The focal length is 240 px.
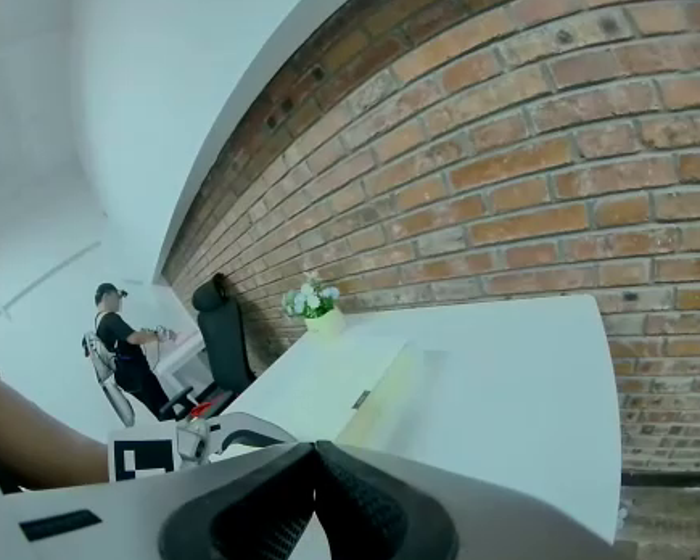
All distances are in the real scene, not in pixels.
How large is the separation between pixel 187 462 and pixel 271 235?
2.621 feet

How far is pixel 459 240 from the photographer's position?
0.530 m

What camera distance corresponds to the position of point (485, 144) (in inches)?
16.41

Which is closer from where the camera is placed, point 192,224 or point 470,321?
point 470,321

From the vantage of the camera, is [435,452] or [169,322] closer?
[435,452]

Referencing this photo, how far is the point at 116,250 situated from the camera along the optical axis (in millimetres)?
1906

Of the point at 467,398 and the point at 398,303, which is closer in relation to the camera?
the point at 467,398

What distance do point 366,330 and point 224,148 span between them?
0.787m

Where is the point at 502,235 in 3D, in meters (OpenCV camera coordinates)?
(0.310, -0.097, 0.473)

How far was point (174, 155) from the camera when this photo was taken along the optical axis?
698mm

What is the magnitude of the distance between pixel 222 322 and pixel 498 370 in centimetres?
125.8

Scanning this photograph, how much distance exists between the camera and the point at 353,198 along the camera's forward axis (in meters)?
0.626

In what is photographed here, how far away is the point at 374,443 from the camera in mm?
336

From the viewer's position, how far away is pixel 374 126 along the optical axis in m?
0.508

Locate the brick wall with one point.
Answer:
(573,124)

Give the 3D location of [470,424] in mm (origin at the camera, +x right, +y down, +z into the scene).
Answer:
(179, 196, 298)

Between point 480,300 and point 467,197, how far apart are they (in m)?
0.237

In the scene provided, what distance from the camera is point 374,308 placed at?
76.6 cm
